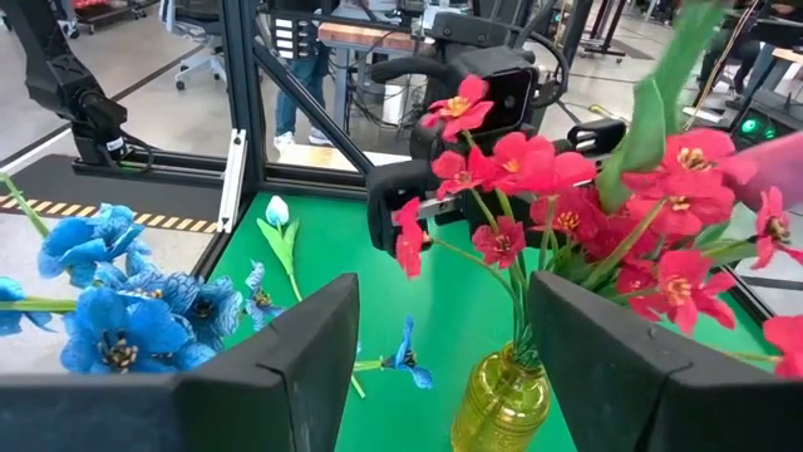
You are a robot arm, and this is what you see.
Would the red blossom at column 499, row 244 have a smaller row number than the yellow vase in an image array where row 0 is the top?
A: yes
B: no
A
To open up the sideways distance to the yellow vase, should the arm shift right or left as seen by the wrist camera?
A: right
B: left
B
